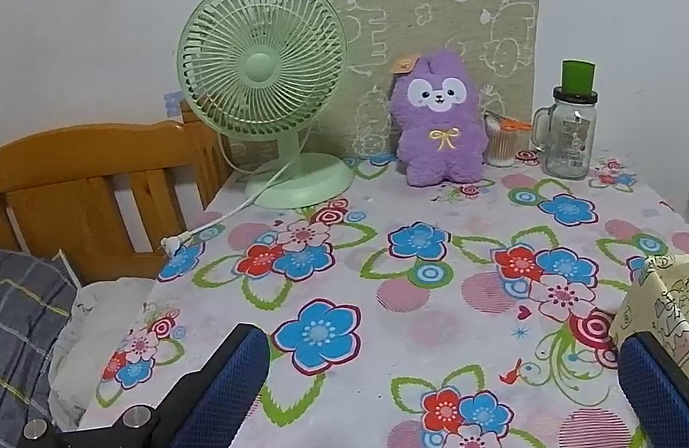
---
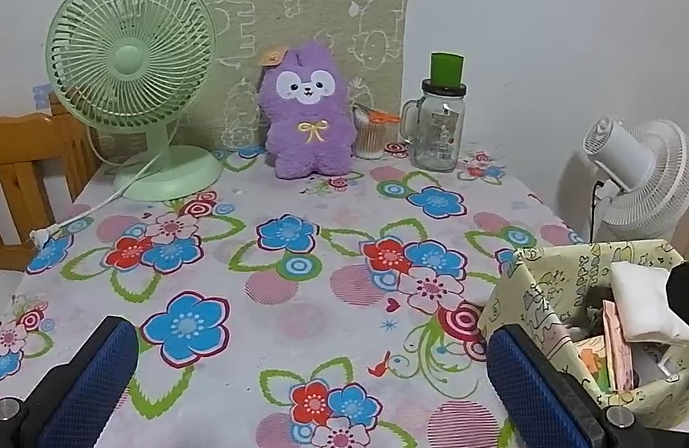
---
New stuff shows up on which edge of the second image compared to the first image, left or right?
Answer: Right.
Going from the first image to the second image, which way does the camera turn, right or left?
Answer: Right.
